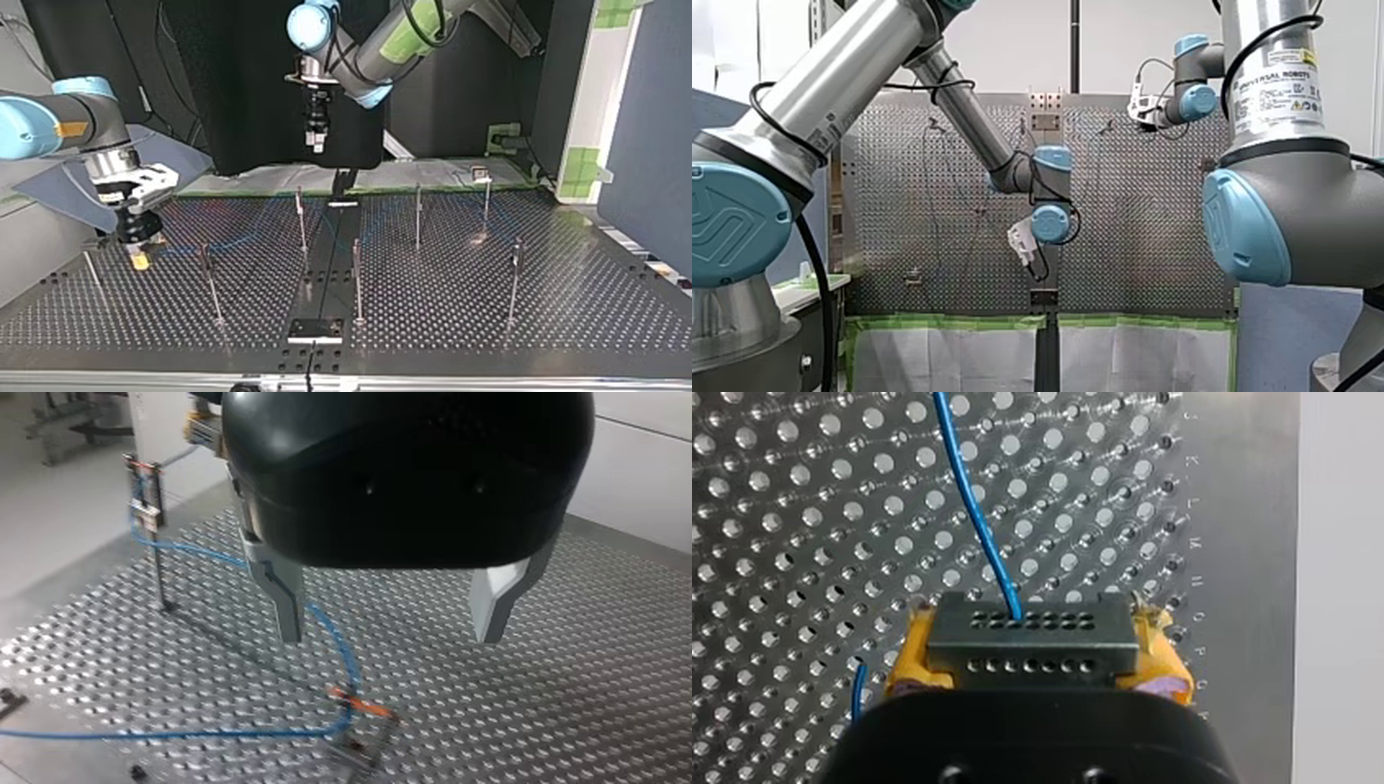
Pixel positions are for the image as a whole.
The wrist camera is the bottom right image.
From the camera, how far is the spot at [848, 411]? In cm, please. About 27.9 centimetres
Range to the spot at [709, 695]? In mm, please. About 315 millimetres
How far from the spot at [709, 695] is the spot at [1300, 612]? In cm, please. About 34.1 centimetres
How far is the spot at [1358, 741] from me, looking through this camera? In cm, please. About 37.8 centimetres
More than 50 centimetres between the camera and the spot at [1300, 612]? No
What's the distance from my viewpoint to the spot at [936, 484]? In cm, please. About 29.5 centimetres
